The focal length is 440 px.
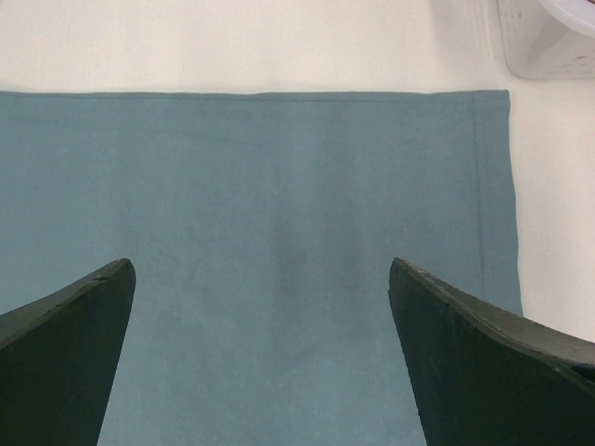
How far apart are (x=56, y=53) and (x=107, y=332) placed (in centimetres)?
27.3

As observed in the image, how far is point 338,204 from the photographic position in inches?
11.29

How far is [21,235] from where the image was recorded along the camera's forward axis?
278mm

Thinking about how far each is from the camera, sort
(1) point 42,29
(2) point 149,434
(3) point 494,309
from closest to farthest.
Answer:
1. (3) point 494,309
2. (2) point 149,434
3. (1) point 42,29

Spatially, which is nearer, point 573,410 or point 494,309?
point 573,410

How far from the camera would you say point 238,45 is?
31.1 centimetres

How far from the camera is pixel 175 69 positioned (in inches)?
12.03

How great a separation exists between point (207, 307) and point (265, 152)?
108 millimetres

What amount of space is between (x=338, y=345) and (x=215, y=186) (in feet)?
0.419

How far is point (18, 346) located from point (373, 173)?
243 mm

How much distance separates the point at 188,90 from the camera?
30.2cm

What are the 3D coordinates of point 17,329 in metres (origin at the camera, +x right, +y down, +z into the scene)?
(-0.055, 0.021, 0.082)

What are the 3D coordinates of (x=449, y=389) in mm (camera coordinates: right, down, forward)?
(35, 39, 105)

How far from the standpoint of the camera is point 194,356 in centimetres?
26.5

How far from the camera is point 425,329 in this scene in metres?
0.120

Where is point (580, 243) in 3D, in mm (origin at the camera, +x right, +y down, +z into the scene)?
(175, 13, 285)

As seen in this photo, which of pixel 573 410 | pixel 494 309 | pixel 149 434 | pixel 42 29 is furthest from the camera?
pixel 42 29

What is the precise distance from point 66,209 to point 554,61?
0.322 m

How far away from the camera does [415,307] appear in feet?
0.416

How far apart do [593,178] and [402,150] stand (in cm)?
12.2

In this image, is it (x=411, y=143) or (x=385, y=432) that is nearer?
(x=385, y=432)

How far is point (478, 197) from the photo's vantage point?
28.9 centimetres

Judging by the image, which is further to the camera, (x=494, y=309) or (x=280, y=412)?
(x=280, y=412)
